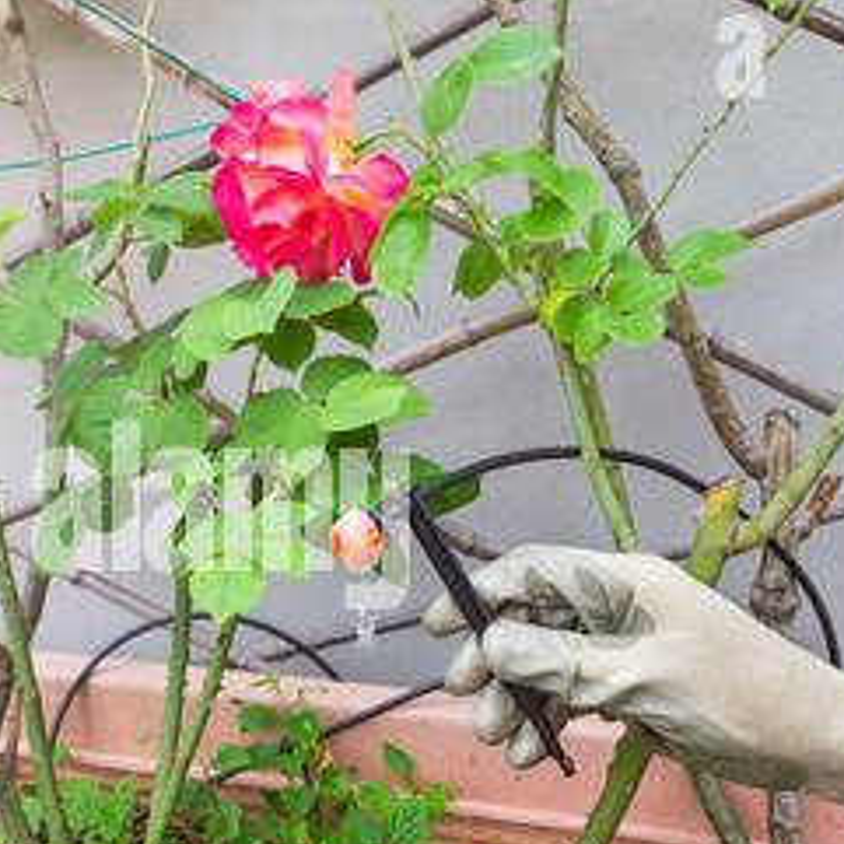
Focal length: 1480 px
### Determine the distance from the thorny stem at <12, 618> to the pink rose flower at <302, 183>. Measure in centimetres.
~25.8 centimetres

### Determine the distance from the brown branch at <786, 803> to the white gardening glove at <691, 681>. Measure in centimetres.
~14.5 centimetres

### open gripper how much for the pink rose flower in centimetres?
7.8 centimetres, roughly.

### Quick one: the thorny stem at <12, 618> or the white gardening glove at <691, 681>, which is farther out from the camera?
The thorny stem, by depth.

